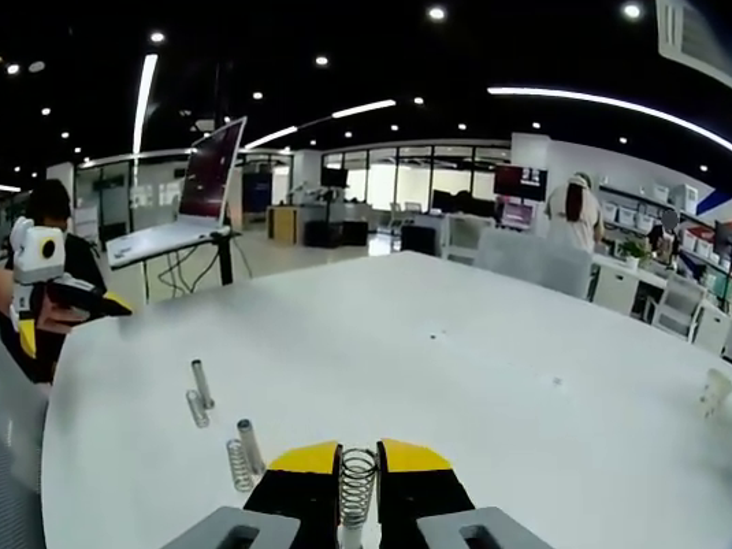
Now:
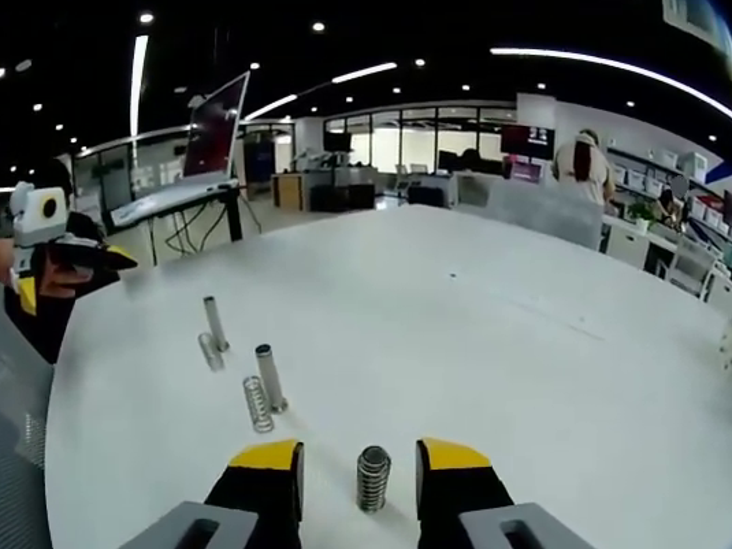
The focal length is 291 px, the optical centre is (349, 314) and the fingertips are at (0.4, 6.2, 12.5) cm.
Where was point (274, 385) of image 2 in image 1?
[254, 451]
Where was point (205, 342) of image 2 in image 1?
[192, 399]
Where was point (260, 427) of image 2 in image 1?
[241, 486]
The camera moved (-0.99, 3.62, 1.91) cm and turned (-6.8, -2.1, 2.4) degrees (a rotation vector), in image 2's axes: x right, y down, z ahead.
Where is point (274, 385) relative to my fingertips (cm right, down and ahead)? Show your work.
Match in image 1: (254, 451)
Lens distortion: too large to triangulate
Depth by eye ≈ 20.5 cm
Right of the camera ≈ -5.5 cm
Down from the camera ≈ 5.2 cm
Offset = (right, down, depth) - fingertips = (-5.5, 5.2, 20.5) - (0.4, 6.2, 12.5) = (-5.9, -1.0, 8.0) cm
Is that point where the fingertips would close? no
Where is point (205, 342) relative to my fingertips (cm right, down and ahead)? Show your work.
Match in image 1: (192, 399)
Lens distortion: too large to triangulate
Depth by eye ≈ 28.2 cm
Right of the camera ≈ -15.3 cm
Down from the camera ≈ 3.0 cm
Offset = (right, down, depth) - fingertips = (-15.3, 3.0, 28.2) - (0.4, 6.2, 12.5) = (-15.7, -3.2, 15.7) cm
Is that point where the fingertips would close? no
